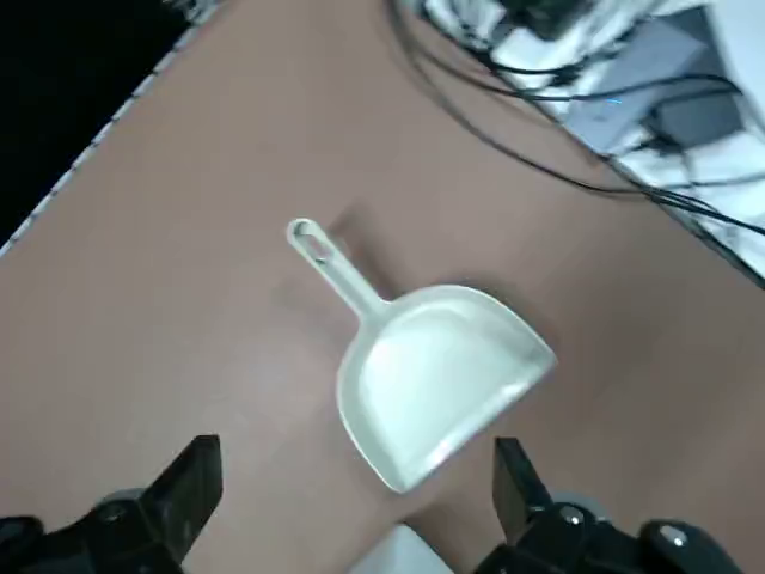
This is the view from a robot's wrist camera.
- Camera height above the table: 53.8 cm
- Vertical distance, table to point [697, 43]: 6.2 cm
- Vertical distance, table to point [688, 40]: 6.0 cm
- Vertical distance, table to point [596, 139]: 1.6 cm
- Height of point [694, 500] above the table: 0.0 cm
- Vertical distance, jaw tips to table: 38.1 cm
